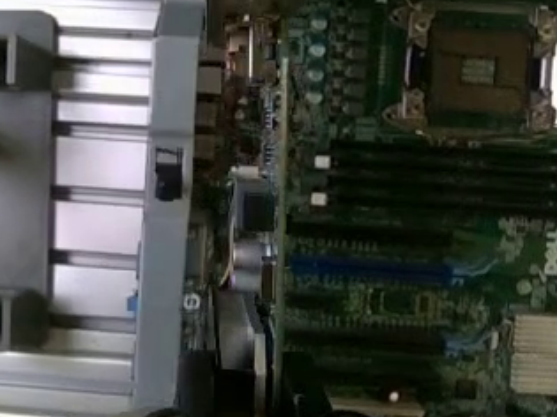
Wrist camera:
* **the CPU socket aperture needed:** 0.078 m
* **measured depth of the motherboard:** 0.389 m
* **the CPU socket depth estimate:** 0.388 m
